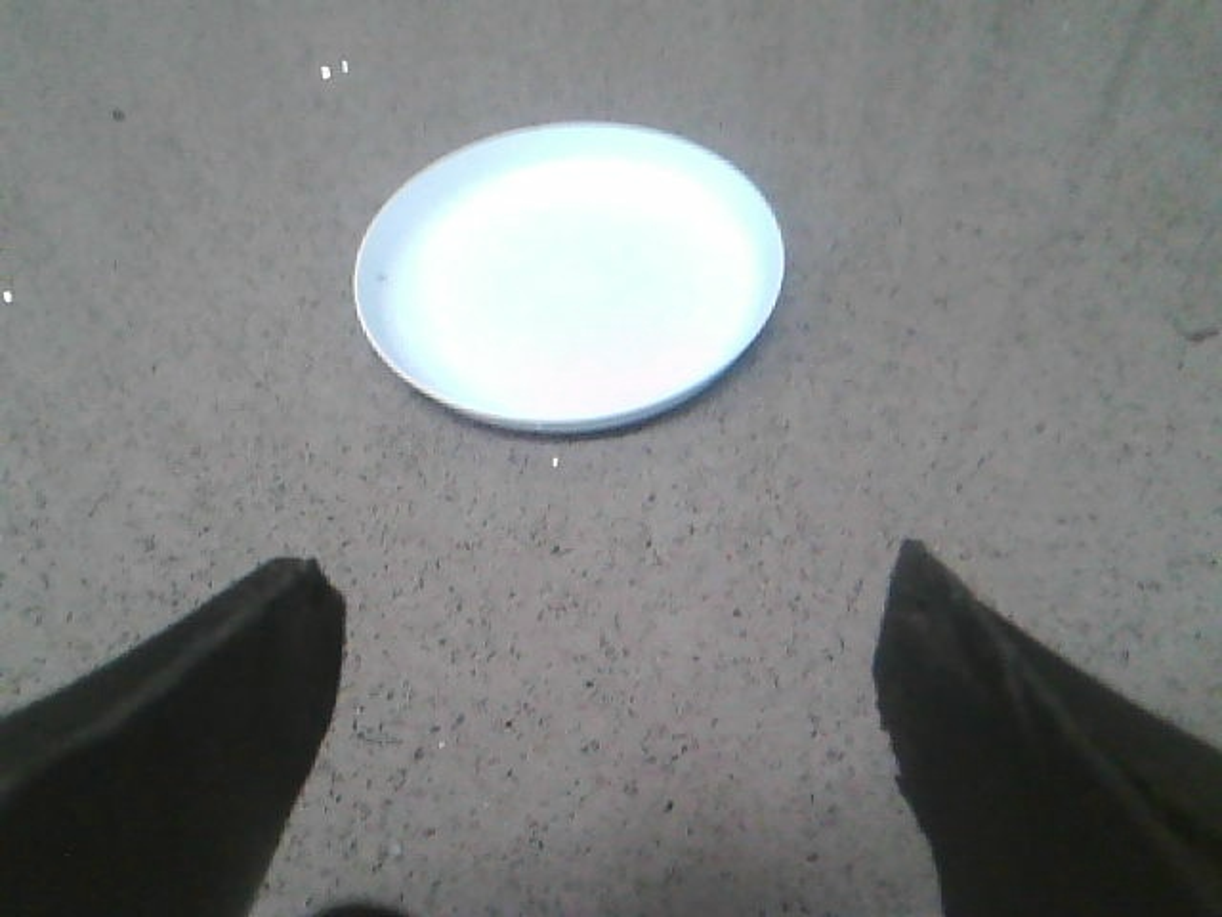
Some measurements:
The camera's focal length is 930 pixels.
From this photo, how wide is the plate?
Answer:
Approximately 0.18 m.
Find the depth of the plate.
Answer:
Approximately 0.42 m.
